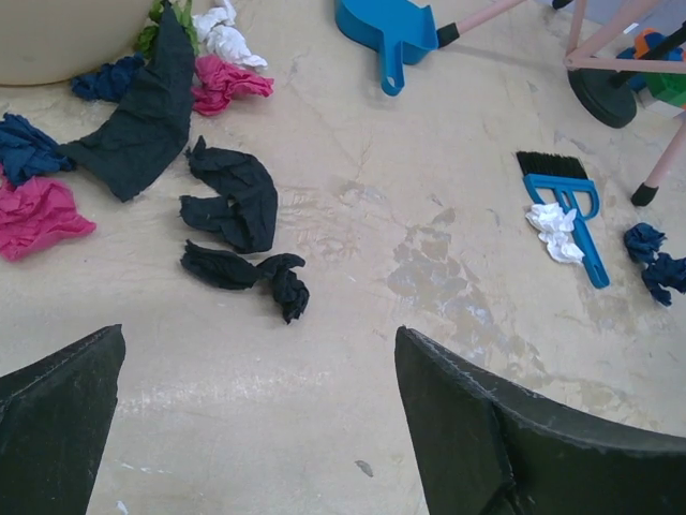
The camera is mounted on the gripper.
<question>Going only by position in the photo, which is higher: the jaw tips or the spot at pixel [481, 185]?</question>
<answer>The spot at pixel [481, 185] is higher in the photo.</answer>
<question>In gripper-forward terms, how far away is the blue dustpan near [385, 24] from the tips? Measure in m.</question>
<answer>0.400 m in the pointing direction.</answer>
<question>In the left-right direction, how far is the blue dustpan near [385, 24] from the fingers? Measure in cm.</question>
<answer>Maybe 11.1 cm right.</answer>
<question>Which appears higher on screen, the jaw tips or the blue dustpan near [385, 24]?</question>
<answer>The blue dustpan near [385, 24] is higher in the image.</answer>
